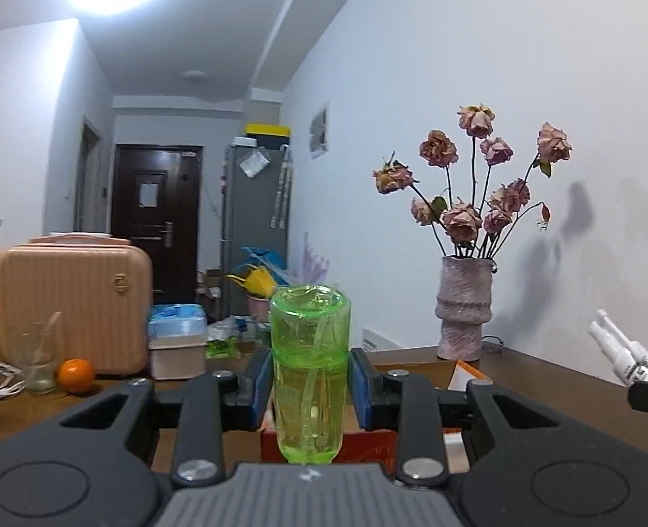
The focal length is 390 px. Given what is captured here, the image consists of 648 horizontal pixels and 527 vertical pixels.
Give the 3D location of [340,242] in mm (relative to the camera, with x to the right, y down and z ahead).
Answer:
(92, -121, 2228)

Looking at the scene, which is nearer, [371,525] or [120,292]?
[371,525]

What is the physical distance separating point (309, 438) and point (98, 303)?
1.938 feet

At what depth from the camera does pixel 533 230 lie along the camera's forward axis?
0.89 metres

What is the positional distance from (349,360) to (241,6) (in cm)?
305.3

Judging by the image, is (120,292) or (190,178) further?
(190,178)

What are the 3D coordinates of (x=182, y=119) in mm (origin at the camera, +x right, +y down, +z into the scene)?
(-1843, -1893, 4587)

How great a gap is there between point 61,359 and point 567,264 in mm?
1070

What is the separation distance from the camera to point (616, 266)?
0.65m

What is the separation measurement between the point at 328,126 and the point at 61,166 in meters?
2.19

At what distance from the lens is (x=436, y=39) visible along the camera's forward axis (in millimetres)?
1252

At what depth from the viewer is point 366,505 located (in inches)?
2.01

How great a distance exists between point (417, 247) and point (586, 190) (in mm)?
778

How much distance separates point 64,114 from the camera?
2451mm

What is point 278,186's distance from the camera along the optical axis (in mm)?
3335

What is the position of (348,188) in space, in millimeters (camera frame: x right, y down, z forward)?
(135, -412, 2105)

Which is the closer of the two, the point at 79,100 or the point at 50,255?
the point at 50,255

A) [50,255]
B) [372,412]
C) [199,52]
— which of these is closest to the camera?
[372,412]

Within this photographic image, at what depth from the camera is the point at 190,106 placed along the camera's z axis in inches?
173.24

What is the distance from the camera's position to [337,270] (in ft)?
7.35

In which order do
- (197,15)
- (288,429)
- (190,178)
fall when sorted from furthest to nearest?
(190,178) > (197,15) > (288,429)

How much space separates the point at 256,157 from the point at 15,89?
7.233 feet

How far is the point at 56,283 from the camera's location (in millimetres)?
552
